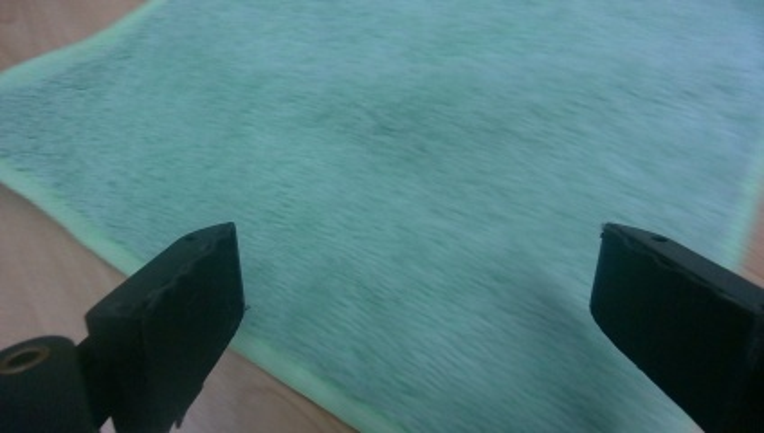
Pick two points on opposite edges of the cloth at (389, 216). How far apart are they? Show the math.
Physical size ≈ 23.6 cm
Edge pixels: (54, 216), (748, 216)
Size in pixels = 748 − 54 = 694 px
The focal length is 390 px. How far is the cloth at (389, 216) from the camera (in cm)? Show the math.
Depth = focal length × physical size / size in pixels = 390 × 23.6 / 694 = 13.3 cm
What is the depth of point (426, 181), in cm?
13.8
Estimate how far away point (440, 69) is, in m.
0.16
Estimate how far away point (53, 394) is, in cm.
4.9
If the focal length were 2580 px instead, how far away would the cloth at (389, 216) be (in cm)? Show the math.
Depth = focal length × physical size / size in pixels = 2580 × 23.6 / 694 = 87.7 cm
